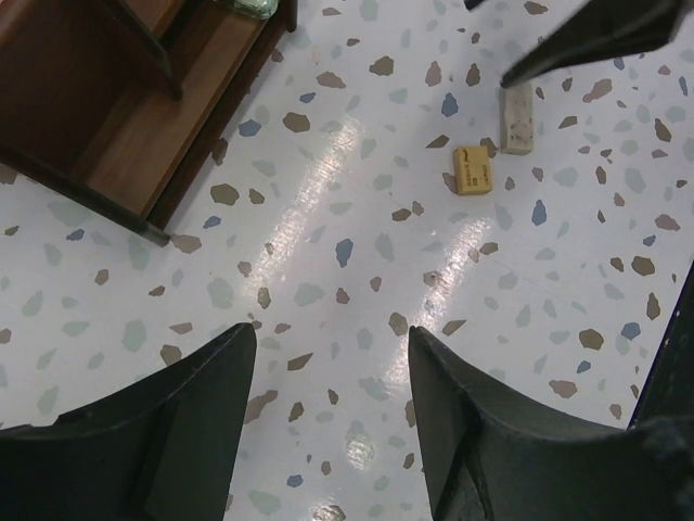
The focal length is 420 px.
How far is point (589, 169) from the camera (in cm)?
31.7
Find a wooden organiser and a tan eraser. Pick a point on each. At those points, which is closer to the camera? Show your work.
Wooden organiser: at (121, 91), depth ≈ 23.3 cm
Tan eraser: at (516, 98), depth ≈ 30.6 cm
Depths: 23.3 < 30.6
Closer to the camera: wooden organiser
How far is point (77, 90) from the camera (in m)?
0.205
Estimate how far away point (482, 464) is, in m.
0.070
